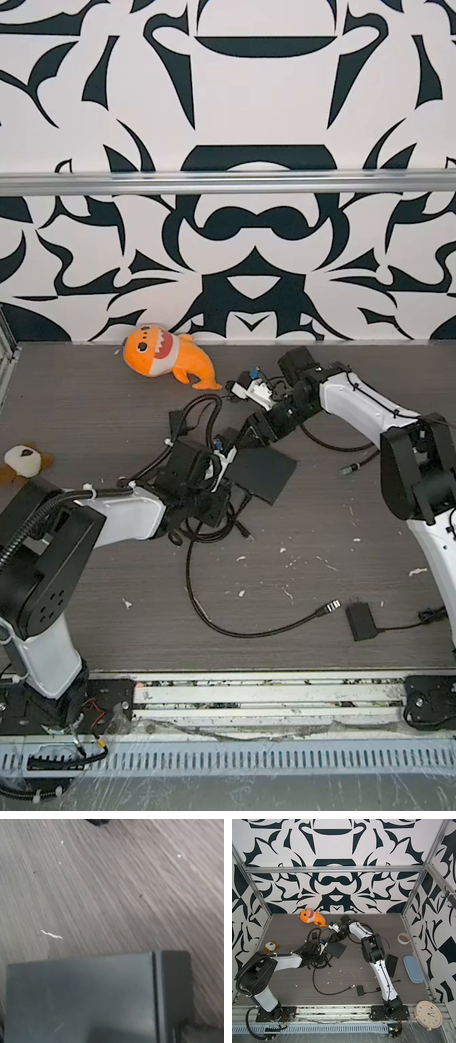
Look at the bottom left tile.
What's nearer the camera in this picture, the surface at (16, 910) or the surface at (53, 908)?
the surface at (53, 908)
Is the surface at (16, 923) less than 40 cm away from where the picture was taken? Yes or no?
yes
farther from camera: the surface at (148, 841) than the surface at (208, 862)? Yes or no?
yes
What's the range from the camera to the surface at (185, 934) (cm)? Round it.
10 cm
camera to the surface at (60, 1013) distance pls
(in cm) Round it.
11 cm
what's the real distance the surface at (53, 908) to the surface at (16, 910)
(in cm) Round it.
4 cm
